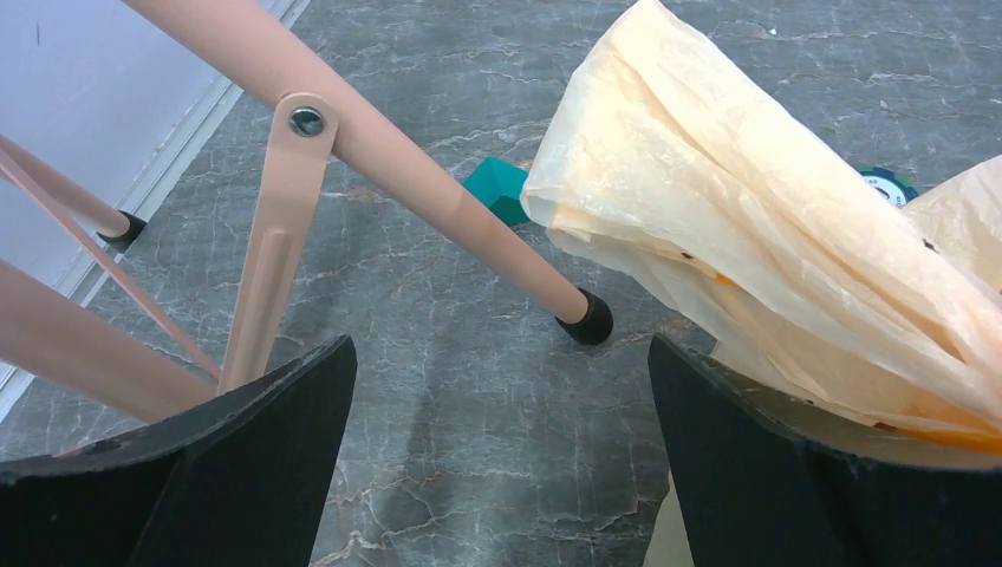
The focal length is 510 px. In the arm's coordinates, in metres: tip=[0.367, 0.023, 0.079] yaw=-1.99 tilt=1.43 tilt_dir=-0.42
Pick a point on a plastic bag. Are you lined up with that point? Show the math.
Plastic bag: pixel (687, 188)
Going straight down, the gripper lands at: (512, 417)
Error right in the picture ≈ 0.043 m
Error up in the picture ≈ 0.012 m
Picture right, in the arm's axes = (cos(yaw), sin(yaw)) = (cos(-1.99), sin(-1.99)) = (-0.407, -0.913)
Picture up, in the arm's axes = (-sin(yaw), cos(yaw)) = (0.913, -0.407)
Move = error right × picture right + error up × picture up = 0.043 × (-0.407, -0.913) + 0.012 × (0.913, -0.407) = (-0.007, -0.044) m
Goal = tip + move = (0.367, 0.023) + (-0.007, -0.044) = (0.360, -0.021) m
Length of the move = √((-0.007)² + (-0.044)²) = 0.045 m
Lined up (within 0.02 m)? 0.045 ≥ 0.02, so no
